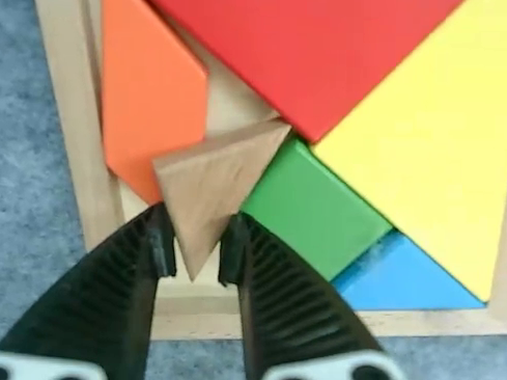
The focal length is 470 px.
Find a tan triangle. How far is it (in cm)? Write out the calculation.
Pixel: (214, 179)
Endpoints: (166, 155), (241, 203)
Apparent size = √((241 − 166)² + (203 − 155)²) = 89 px
Real size ≈ 2.3 cm
Distance = focal length × real size / apparent size = 470 × 2.3 / 89 = 12.1 cm
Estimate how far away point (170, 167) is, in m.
0.11
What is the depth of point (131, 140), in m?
0.12
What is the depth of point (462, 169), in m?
0.12
